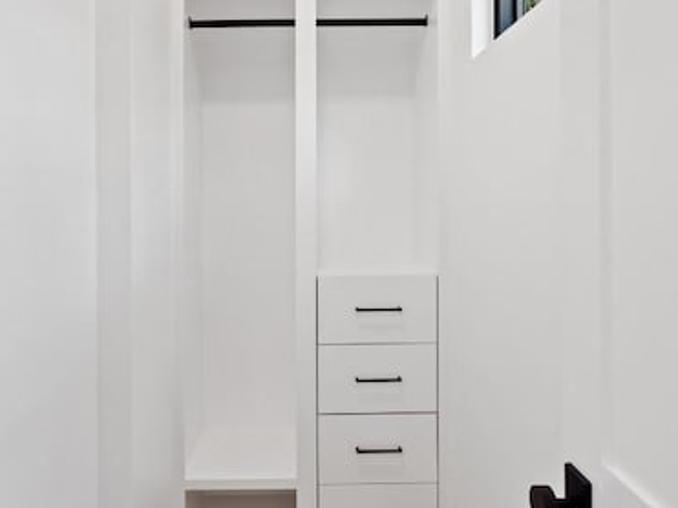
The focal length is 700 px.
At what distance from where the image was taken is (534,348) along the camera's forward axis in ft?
5.20

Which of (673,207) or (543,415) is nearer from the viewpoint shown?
(673,207)

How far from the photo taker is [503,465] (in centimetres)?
184

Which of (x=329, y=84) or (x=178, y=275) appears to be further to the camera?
(x=329, y=84)

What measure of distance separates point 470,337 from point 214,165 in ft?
4.37

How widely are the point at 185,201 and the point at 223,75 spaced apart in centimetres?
67

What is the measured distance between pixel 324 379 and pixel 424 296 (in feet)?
1.51

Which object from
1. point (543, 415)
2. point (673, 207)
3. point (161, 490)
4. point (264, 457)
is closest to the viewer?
point (673, 207)

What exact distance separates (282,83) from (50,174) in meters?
1.61

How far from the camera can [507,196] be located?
1.77 m

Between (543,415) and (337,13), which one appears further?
(337,13)

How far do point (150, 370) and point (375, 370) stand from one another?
828mm

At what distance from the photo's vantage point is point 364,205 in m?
2.99

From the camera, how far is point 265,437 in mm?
2851

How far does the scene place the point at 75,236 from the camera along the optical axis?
5.17 feet

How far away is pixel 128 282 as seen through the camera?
181 centimetres

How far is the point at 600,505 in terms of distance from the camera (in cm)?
75

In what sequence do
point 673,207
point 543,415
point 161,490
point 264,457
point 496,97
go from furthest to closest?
point 264,457
point 161,490
point 496,97
point 543,415
point 673,207

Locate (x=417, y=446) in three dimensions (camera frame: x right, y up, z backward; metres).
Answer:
(0.27, -0.68, -2.53)

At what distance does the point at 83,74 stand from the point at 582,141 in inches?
48.7

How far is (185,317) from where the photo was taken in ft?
8.32

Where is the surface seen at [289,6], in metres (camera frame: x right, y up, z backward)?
(-0.20, 0.98, -2.69)

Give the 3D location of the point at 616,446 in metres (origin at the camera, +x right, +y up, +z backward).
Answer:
(0.27, -0.19, -0.72)
